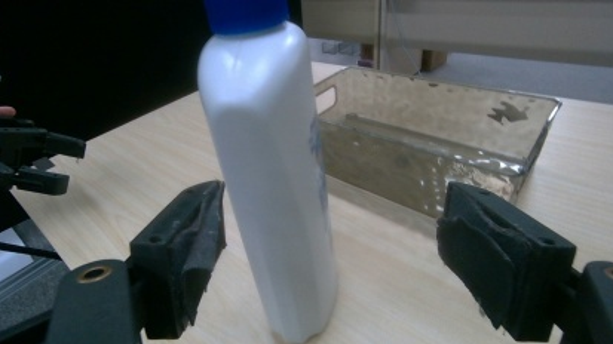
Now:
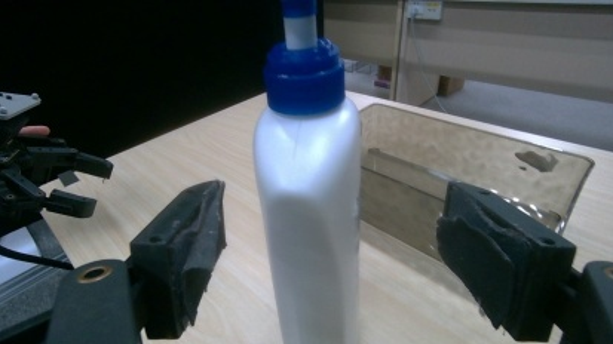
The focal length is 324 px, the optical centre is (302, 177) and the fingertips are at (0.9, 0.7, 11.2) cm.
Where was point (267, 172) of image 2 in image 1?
[210, 93]
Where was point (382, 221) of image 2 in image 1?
[359, 179]
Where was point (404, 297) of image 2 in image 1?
[382, 246]
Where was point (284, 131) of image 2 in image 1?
[224, 50]
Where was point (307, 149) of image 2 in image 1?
[249, 65]
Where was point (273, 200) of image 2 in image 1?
[216, 117]
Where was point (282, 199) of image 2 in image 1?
[224, 112]
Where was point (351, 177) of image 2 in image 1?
[300, 98]
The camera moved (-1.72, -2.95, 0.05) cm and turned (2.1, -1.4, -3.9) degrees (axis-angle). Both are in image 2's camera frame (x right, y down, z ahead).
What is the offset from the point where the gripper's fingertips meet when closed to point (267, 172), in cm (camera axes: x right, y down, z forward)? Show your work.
Match in image 1: (210, 93)
Lens distortion: small
Without the rotation = (210, 93) rotated by (-2.1, 1.4, 3.9) degrees = (225, 100)
Disparity in y = 100 - 172 = -72 px
Pixels from centre = 100 - 177 = -77 px
Depth = (focal length * move down - pixels from centre * move ahead) / disparity = (324 * (-2.95) - (-77) * 0.05) / (-72) = (-955.8 - (-3.85)) / (-72) = -951.95 / (-72) = 13.2 cm
Right of the camera = (x - centre x) * depth / focal length = (267 - 302) * 13.2 / 324 = -1.4 cm
Down from the camera = (y - centre y) * depth / focal length = (172 - 177) * 13.2 / 324 = -0.2 cm
Offset = (right, down, depth) - fingertips = (-1.4, -0.2, 13.2) - (0.9, 0.7, 11.2) = (-2.3, -0.9, 2.0) cm
Would the fingertips close on that exact spot? no
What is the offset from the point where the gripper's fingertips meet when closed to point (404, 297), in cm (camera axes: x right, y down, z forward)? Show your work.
Match in image 1: (382, 246)
Lens distortion: small
Without the rotation = (382, 246) rotated by (-2.1, 1.4, 3.9) degrees = (386, 265)
Disparity in y = 265 - 297 = -32 px
Pixels from centre = 265 - 177 = 88 px
Depth = (focal length * move down - pixels from centre * move ahead) / disparity = (324 * (-2.95) - 88 * 0.05) / (-32) = (-955.8 - 4.4) / (-32) = -960.2 / (-32) = 30.0 cm
Right of the camera = (x - centre x) * depth / focal length = (404 - 302) * 30.0 / 324 = 9.4 cm
Down from the camera = (y - centre y) * depth / focal length = (297 - 177) * 30.0 / 324 = 11.1 cm
Offset = (right, down, depth) - fingertips = (9.4, 11.1, 30.0) - (0.9, 0.7, 11.2) = (8.5, 10.4, 18.8) cm
Would the fingertips close on that exact spot? no
